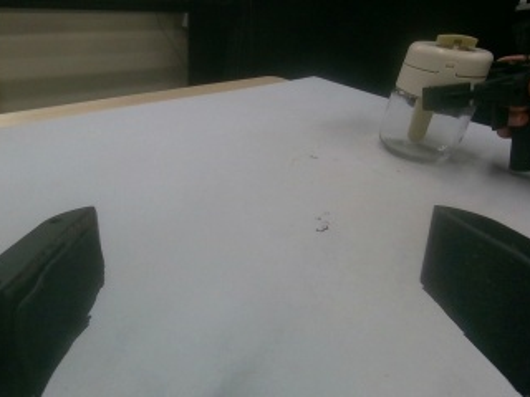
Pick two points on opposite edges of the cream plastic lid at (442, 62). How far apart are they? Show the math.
True size ≈ 4.4 cm
Edge pixels: (437, 41), (447, 83)
Size in pixels = √((447 − 437)² + (83 − 41)²) = 43 px
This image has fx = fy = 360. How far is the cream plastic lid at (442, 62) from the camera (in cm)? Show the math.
Distance = focal length × true size / size in pixels = 360 × 4.4 / 43 = 36.8 cm
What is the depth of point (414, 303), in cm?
21.2
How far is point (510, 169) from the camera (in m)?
0.385
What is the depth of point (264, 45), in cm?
116.6
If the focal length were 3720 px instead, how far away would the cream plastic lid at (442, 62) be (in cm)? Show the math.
Distance = focal length × true size / size in pixels = 3720 × 4.4 / 43 = 380.7 cm
